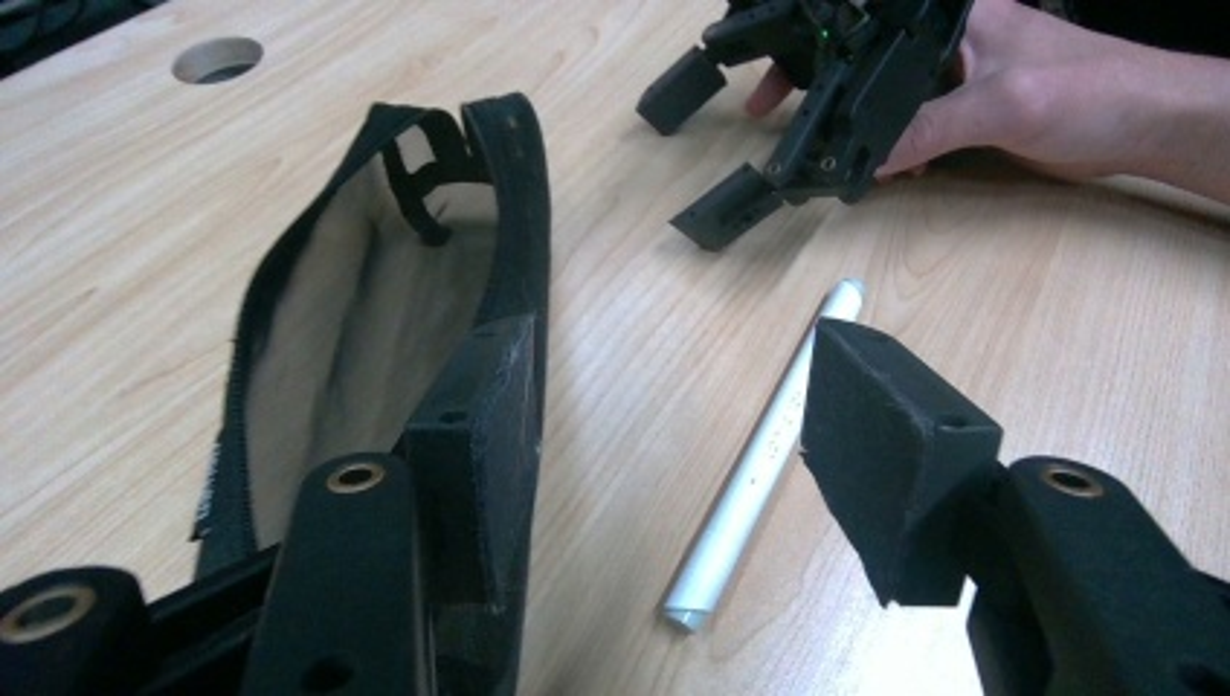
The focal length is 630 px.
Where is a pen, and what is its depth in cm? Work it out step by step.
Pixel: (761, 465)
Opposite edges: (745, 442), (787, 463)
Span in the image = √((787 - 745)² + (463 - 442)²) = 47 px
Actual span ≈ 1.5 cm
Depth = focal length · actual span / span in the image = 630 · 1.5 / 47 = 20.1 cm
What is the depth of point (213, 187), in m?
0.295
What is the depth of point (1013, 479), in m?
0.069
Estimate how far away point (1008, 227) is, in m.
0.276
